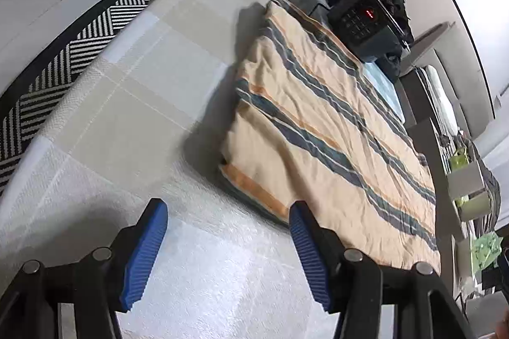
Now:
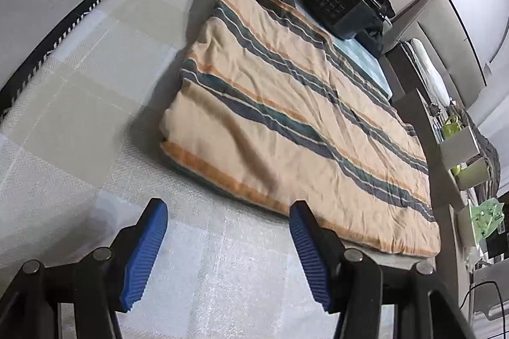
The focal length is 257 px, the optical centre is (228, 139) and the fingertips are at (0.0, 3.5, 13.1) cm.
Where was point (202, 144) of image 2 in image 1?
[260, 169]
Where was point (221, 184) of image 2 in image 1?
[270, 208]
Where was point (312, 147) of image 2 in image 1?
[345, 175]
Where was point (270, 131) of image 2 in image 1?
[312, 158]
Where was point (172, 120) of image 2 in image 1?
[235, 143]
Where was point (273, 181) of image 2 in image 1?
[315, 207]
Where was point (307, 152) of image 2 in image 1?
[341, 180]
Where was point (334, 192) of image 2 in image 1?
[361, 218]
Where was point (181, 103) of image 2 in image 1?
[241, 125]
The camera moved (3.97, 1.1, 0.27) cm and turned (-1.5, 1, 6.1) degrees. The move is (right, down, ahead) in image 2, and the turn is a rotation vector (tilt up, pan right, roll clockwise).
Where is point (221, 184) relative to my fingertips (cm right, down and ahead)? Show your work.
Match in image 1: (270, 208)
Lens distortion: small
Corrected for the turn = (270, 208) rotated by (1.5, -1, -6.1) degrees = (272, 196)
Disparity in x = 272 - 221 = 51 px
Pixels from centre = 272 - 228 = 44 px
Depth = (focal length * move right - pixels from centre * move ahead) / disparity = (257 * 3.97 - 44 * 0.27) / 51 = (1020.29 - 11.88) / 51 = 1008.41 / 51 = 19.8 cm
Right of the camera = (x - centre x) * depth / focal length = (221 - 228) * 19.8 / 257 = -0.5 cm
Down from the camera = (y - centre y) * depth / focal length = (184 - 139) * 19.8 / 257 = 3.5 cm
From the fingertips = (right, down, depth) - fingertips = (-0.5, 3.5, 19.8) - (0.0, 3.5, 13.1) = (-0.5, 0.0, 6.7) cm
Between the fingers? no
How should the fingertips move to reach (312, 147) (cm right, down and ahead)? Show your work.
Match in image 1: (345, 175)
Lens distortion: too large to triangulate
Depth: about 27.4 cm
Right of the camera: about 9.3 cm
Down from the camera: about 0.9 cm
From the fingertips = (right, down, depth) - fingertips = (9.3, 0.9, 27.4) - (0.0, 3.5, 13.1) = (9.3, -2.6, 14.3) cm
Between the fingers? no
